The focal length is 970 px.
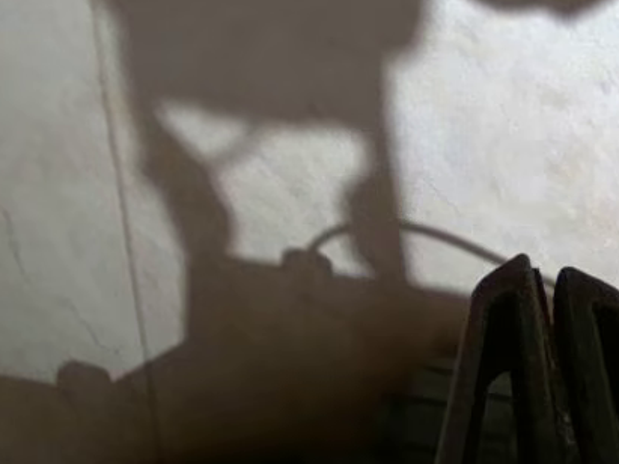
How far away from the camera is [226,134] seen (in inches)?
19.70

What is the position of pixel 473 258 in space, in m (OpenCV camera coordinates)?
(0.085, 0.013, 0.503)

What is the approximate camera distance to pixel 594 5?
42.7 cm

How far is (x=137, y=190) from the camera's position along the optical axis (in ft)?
1.711

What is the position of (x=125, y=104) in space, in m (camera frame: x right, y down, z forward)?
(-0.087, -0.060, 0.502)

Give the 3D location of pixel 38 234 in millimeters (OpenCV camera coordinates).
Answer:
(-140, 3, 546)

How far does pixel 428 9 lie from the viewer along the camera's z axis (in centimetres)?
44.8

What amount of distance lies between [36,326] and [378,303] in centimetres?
19.6

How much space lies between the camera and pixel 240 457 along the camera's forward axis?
1.978 ft

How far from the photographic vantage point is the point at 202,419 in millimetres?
590

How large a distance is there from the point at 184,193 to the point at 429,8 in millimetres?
159

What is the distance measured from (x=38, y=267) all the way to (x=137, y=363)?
0.076 metres

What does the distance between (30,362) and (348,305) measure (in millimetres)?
196

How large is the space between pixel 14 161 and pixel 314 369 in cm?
18.9

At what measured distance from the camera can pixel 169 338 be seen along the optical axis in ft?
1.837

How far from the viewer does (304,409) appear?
573 mm

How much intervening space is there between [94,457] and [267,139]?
0.252 metres

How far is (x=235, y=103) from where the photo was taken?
0.492 meters
